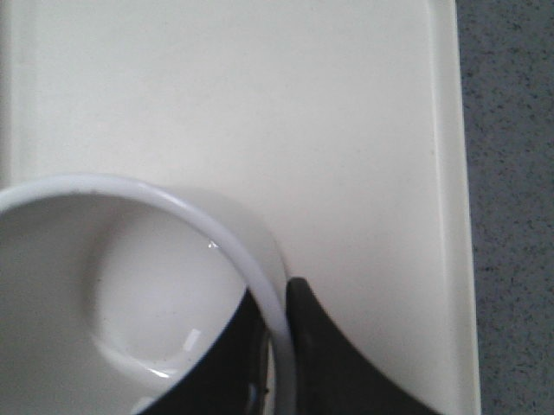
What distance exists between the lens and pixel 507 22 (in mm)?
235

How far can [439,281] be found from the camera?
21.7 centimetres

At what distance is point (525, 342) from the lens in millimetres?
226

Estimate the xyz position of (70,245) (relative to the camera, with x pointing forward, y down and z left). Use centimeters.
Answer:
(14.9, 1.6, 7.1)

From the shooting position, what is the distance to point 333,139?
0.21 meters

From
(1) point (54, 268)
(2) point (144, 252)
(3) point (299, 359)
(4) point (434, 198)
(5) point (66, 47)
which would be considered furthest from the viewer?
(4) point (434, 198)

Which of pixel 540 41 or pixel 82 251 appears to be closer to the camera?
pixel 82 251

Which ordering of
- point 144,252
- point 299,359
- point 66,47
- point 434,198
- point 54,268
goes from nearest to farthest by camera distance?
point 299,359
point 54,268
point 144,252
point 66,47
point 434,198

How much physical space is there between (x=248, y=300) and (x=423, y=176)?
14.8cm

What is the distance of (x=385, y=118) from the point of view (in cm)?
21.8

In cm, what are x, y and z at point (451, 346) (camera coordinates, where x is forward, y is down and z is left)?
(21.5, 7.4, -8.9)

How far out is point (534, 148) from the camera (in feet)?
0.77

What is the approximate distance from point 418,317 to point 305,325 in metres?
0.15

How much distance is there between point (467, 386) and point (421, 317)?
0.127 ft

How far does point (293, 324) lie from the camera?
9.3 centimetres

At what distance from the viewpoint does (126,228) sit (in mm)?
170

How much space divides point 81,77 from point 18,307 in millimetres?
108

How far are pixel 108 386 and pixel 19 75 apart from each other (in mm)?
138

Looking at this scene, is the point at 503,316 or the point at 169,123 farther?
the point at 503,316

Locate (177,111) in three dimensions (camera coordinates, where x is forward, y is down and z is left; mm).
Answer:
(201, -40, 46)

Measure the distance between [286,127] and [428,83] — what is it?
7.9 cm

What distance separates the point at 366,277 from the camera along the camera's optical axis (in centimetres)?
21.2

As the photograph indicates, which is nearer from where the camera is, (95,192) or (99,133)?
(95,192)
